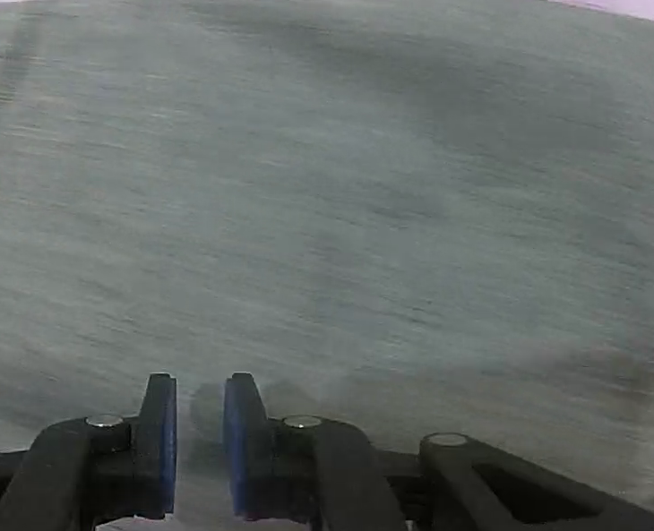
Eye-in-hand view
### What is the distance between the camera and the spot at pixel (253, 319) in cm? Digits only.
18.5

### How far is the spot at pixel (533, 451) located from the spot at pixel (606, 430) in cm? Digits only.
2.4

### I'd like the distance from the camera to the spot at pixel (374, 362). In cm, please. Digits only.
18.3

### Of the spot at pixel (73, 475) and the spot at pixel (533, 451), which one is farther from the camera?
spot at pixel (533, 451)

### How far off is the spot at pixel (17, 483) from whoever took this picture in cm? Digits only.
7.8

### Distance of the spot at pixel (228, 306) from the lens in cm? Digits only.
18.6

